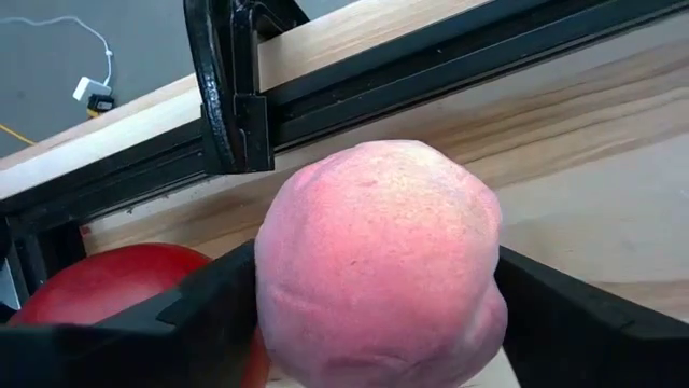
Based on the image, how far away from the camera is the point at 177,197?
15.2cm

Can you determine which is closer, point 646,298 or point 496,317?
point 496,317

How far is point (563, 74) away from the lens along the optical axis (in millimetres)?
113

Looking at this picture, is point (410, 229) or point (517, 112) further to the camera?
point (517, 112)

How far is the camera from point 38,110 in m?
1.213

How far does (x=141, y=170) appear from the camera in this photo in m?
0.139

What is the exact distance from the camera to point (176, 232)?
6.01 inches

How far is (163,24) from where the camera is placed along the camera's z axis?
1.078m

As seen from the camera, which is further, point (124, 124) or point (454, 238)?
point (124, 124)

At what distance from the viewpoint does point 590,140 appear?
0.113 m

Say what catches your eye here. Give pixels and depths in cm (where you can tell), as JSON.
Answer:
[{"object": "clamp", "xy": [231, 98], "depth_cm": 11.1}, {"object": "red apple", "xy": [98, 285]}]

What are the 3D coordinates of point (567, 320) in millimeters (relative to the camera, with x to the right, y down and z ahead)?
(43, 24, 68)

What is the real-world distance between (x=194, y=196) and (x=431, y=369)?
120 mm

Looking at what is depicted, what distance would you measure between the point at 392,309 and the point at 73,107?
1.487 metres

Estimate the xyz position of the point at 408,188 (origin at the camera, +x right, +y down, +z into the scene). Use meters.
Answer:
(0.014, -0.002, 0.078)

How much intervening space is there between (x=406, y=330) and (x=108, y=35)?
4.701 feet

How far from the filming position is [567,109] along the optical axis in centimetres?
11.3

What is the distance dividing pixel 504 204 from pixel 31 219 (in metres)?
0.196
